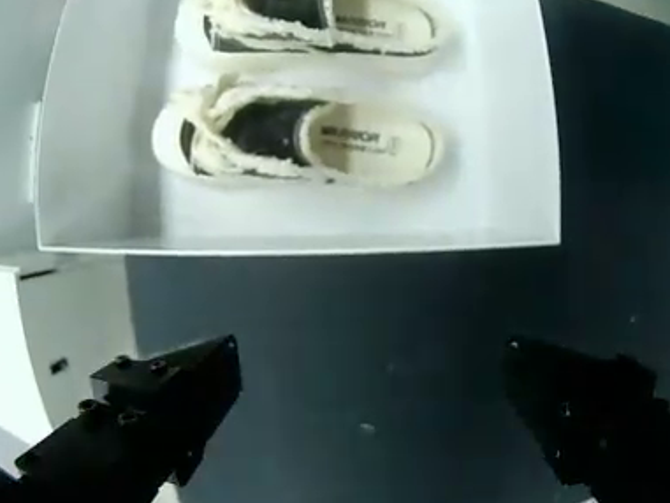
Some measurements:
Q: So how far away from us is the white box at (500, 48) in this picture? [centimeters]
A: In camera coordinates, the white box at (500, 48) has a depth of 25.4 cm.
Q: what is distance of the point at (517, 289) to the camera
[centimeters]
A: In camera coordinates, the point at (517, 289) has a depth of 33.8 cm.
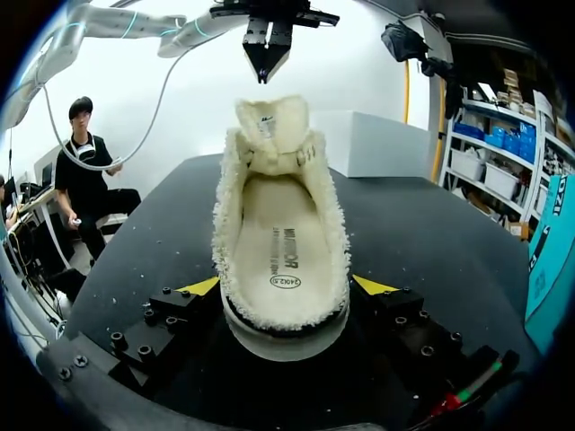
Q: So how far away from us is the point at (223, 80) in this picture? [centimeters]
A: In camera coordinates, the point at (223, 80) has a depth of 104.6 cm.
Q: what is distance of the cream printed insole at (280, 243) to the camera
[centimeters]
A: In camera coordinates, the cream printed insole at (280, 243) has a depth of 13.8 cm.
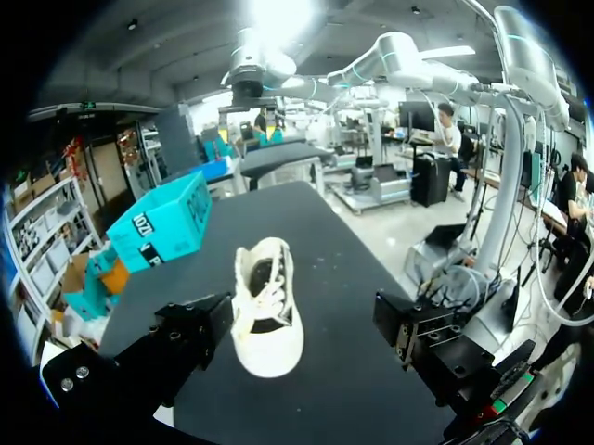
Q: So how far away from us is the shoe at (267, 311) in this picture? [centimeters]
A: In camera coordinates, the shoe at (267, 311) has a depth of 22.4 cm.
Q: what is distance of the point at (359, 140) to the camera
[centimeters]
A: In camera coordinates, the point at (359, 140) has a depth of 367.6 cm.
